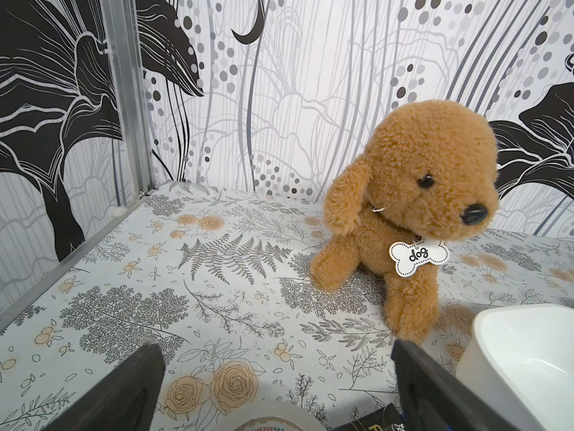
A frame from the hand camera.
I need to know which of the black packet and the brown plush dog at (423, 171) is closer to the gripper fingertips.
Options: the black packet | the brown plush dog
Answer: the black packet
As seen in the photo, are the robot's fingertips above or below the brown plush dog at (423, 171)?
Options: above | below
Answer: below
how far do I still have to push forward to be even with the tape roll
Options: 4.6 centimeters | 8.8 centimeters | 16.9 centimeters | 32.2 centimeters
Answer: 4.6 centimeters
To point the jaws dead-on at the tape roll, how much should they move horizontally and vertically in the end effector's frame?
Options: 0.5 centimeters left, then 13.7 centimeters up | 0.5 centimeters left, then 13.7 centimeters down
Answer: 0.5 centimeters left, then 13.7 centimeters down
